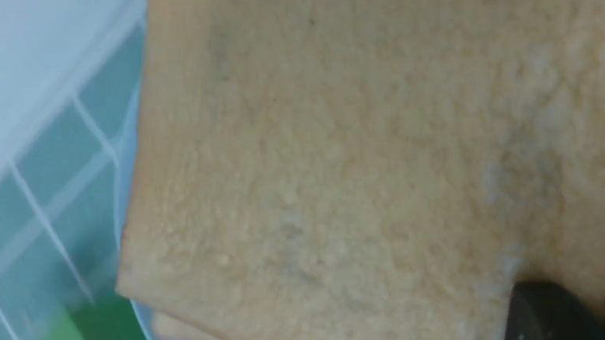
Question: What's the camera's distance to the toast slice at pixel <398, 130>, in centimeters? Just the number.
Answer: 11.7

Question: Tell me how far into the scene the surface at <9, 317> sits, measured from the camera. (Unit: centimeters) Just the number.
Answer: 33.5

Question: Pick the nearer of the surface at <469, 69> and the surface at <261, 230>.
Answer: surface at <469, 69>

